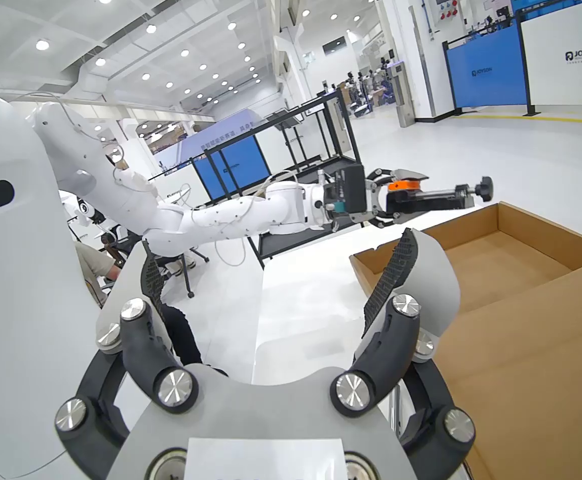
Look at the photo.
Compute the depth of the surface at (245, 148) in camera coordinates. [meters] 3.51 meters
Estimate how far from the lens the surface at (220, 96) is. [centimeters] 460 centimeters
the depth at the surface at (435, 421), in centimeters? 7 centimeters
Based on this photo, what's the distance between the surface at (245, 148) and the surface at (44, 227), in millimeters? 3552 millimeters
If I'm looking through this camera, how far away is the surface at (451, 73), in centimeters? 300 centimeters
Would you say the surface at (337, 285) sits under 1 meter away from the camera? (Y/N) Y
